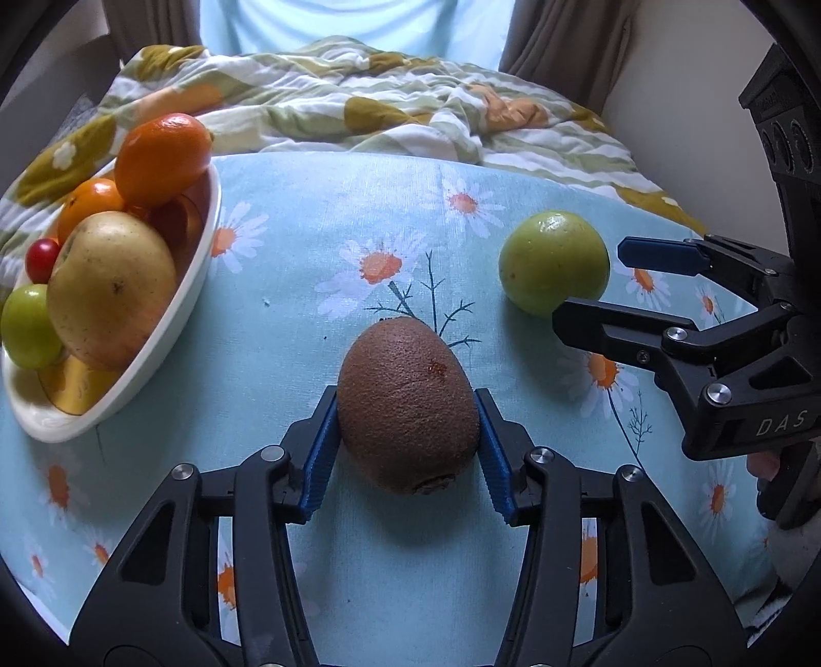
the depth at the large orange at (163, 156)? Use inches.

3.9

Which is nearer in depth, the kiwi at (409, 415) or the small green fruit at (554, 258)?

kiwi

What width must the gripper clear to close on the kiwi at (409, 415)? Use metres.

0.047

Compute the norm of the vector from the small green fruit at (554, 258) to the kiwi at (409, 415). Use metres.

0.089

